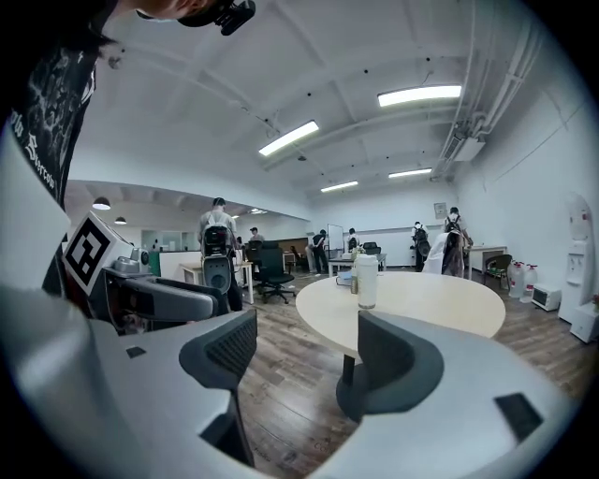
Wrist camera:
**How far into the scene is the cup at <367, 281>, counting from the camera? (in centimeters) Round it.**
approximately 49 cm

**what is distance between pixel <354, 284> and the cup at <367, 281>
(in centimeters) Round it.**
approximately 5 cm

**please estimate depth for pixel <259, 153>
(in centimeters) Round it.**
approximately 354 cm

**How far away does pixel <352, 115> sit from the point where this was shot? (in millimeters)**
approximately 2285 mm

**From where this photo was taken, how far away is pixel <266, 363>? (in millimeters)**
approximately 1020 mm

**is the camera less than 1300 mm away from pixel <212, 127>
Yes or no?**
no

